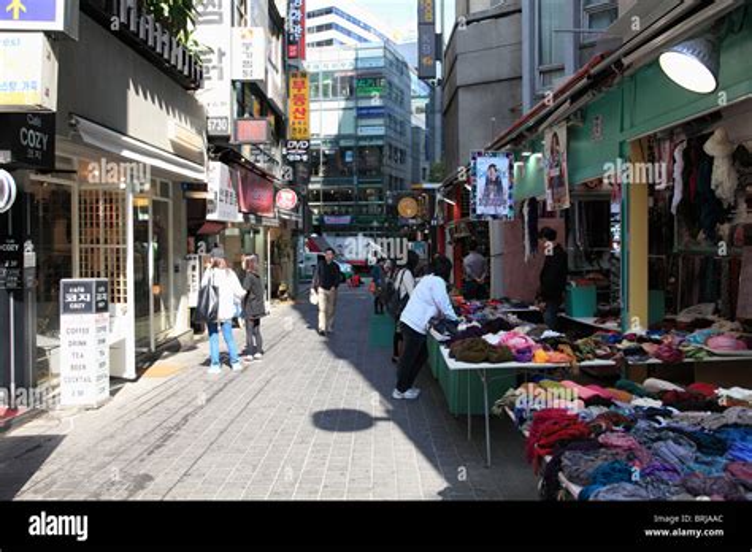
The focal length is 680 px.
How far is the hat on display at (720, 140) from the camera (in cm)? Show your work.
Edge pixels: (703, 147), (734, 147)
Physical size ~ 29.6 cm
Size in pixels = 734 - 703 = 31 px
Depth = focal length * physical size / size in pixels = 680 * 29.6 / 31 = 649.3 cm
